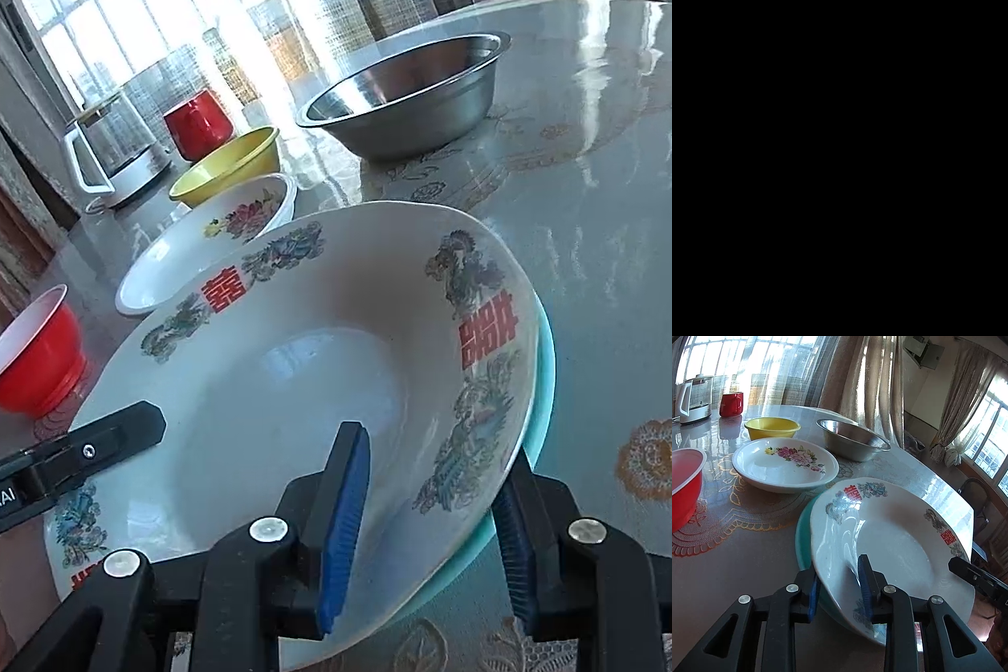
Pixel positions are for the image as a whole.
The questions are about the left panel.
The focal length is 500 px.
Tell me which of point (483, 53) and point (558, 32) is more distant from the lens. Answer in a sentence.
Point (558, 32) is more distant.
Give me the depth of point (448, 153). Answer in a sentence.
The depth is 12.2 inches.
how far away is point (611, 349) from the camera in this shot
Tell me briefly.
Close to 5.9 inches.
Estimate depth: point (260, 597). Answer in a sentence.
That's 2.6 inches.
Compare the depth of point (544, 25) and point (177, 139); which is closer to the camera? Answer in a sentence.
The closer one is point (544, 25).
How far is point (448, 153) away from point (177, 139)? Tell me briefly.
Straight line: 19.9 inches.
